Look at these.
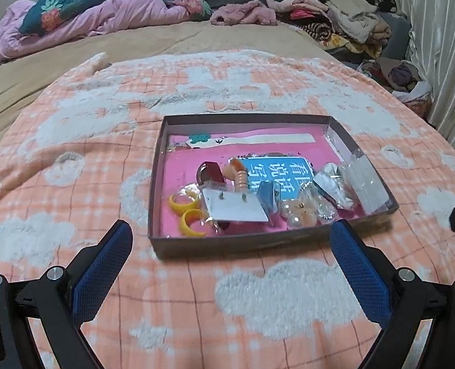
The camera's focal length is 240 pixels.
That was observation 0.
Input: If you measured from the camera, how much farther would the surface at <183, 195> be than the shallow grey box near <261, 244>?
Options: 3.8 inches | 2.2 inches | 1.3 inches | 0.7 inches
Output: 2.2 inches
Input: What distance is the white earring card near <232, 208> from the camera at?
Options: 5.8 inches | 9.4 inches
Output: 9.4 inches
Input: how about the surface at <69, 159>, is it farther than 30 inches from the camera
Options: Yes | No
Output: No
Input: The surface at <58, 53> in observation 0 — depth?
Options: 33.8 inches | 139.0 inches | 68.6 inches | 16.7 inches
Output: 33.8 inches
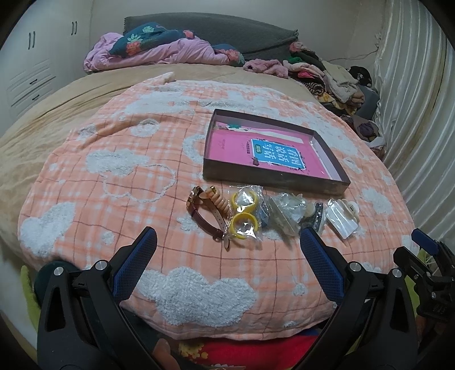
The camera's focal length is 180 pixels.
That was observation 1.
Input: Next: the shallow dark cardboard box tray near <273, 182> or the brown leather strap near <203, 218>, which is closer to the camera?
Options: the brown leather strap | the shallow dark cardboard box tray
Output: the brown leather strap
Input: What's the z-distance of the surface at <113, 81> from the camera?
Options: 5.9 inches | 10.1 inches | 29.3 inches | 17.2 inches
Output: 29.3 inches
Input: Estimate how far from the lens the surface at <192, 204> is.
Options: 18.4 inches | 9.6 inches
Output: 9.6 inches
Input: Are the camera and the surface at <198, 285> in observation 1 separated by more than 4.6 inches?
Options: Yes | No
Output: Yes
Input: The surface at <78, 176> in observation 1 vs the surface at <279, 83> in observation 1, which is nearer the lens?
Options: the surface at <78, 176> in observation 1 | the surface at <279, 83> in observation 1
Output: the surface at <78, 176> in observation 1
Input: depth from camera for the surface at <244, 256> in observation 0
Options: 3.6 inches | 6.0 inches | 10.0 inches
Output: 10.0 inches
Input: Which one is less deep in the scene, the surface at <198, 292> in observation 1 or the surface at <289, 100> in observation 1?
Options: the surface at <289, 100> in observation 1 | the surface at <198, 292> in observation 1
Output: the surface at <198, 292> in observation 1
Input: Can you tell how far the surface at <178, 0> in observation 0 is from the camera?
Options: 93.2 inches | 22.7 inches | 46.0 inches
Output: 46.0 inches
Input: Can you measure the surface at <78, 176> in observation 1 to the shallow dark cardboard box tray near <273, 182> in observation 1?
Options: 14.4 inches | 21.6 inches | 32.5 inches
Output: 14.4 inches
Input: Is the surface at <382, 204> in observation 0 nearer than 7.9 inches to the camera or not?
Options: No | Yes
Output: No
